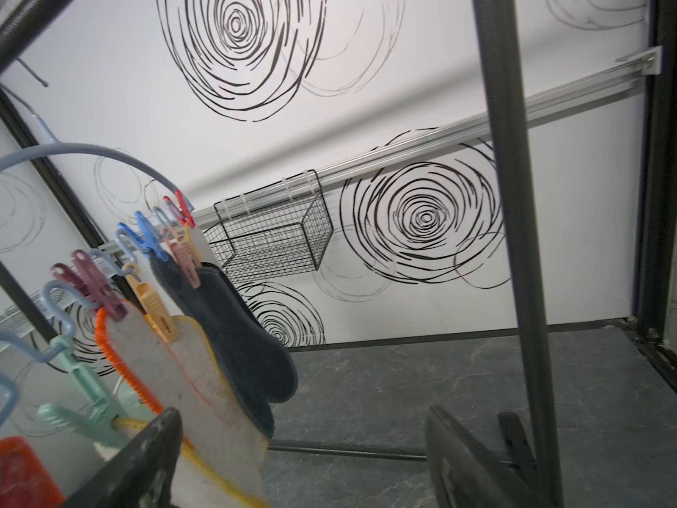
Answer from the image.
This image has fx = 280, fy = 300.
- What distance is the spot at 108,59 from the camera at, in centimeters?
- 53.8 cm
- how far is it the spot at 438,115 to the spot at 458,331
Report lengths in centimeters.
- 43.0 cm
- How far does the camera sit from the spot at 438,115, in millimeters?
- 507 mm
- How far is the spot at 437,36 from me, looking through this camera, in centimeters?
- 45.3 cm
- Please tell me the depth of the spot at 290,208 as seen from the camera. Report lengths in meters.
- 0.607 m
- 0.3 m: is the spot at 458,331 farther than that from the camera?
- Yep
